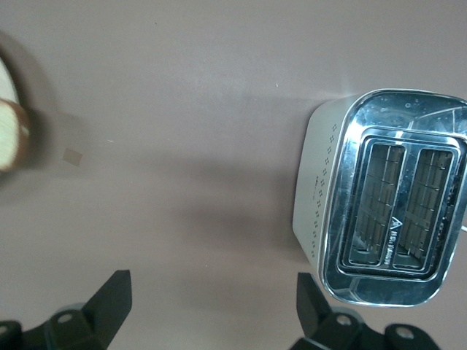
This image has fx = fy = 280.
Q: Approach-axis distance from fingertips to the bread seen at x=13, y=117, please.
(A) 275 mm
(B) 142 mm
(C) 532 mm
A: A
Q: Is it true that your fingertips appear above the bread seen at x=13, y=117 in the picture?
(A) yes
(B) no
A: B
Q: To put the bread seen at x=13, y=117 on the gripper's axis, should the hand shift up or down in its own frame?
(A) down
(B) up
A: B
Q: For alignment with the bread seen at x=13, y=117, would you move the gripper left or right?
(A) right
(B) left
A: B
